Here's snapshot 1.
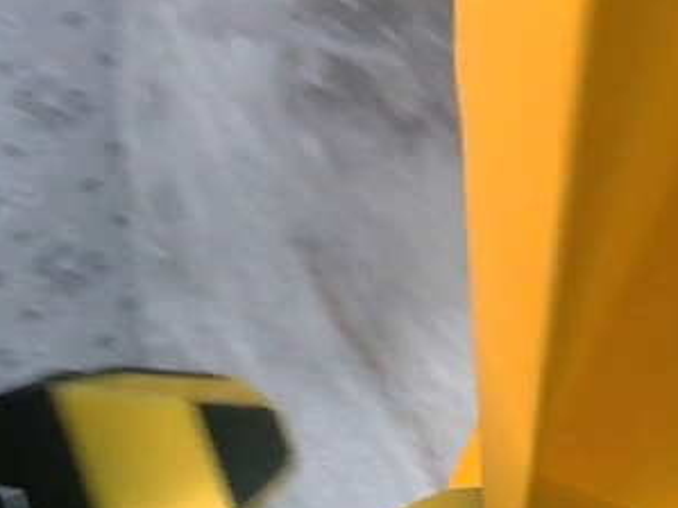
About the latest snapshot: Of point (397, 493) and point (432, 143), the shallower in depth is point (432, 143).
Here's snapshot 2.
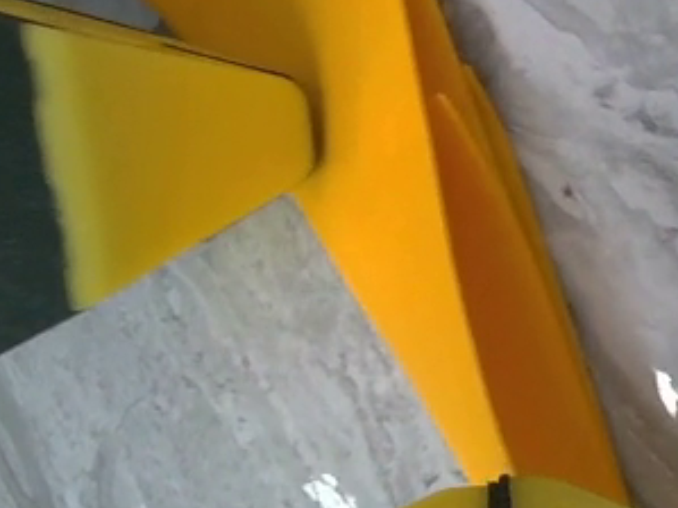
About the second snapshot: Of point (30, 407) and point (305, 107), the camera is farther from point (30, 407).
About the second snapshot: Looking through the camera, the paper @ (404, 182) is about 12 centimeters away.
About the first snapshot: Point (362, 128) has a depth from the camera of 25 centimeters.
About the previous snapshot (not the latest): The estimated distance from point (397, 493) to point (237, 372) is 16 centimeters.
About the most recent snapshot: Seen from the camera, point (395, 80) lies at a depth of 12 centimeters.
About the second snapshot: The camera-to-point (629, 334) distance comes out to 10 centimeters.
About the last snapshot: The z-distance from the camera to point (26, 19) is 11 centimeters.
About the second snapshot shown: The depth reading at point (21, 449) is 24 centimeters.
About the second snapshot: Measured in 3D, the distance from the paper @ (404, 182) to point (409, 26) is 2 centimeters.
